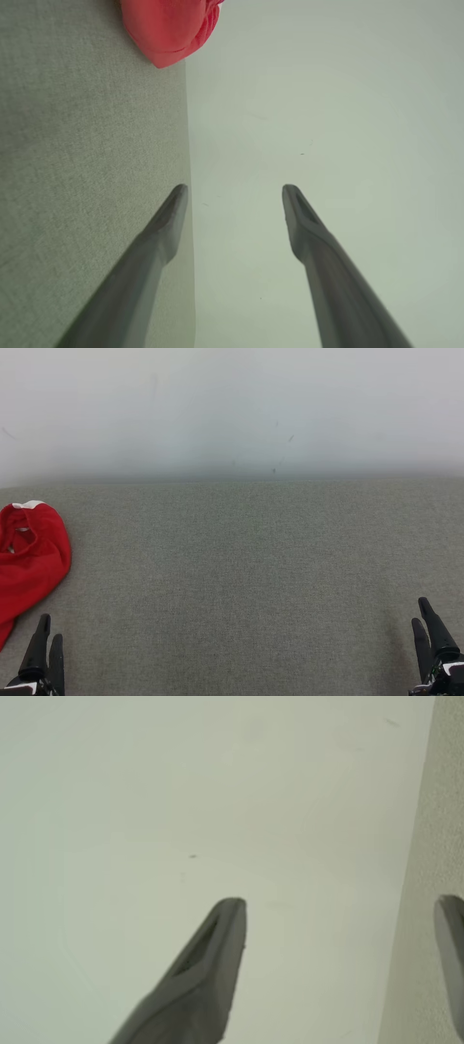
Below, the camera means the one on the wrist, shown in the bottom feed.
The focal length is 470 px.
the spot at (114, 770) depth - 58.4 cm
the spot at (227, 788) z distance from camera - 57.4 cm
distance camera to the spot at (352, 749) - 52.0 cm
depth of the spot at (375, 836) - 57.4 cm
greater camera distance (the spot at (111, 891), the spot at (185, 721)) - The spot at (111, 891)
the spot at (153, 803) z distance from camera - 60.0 cm
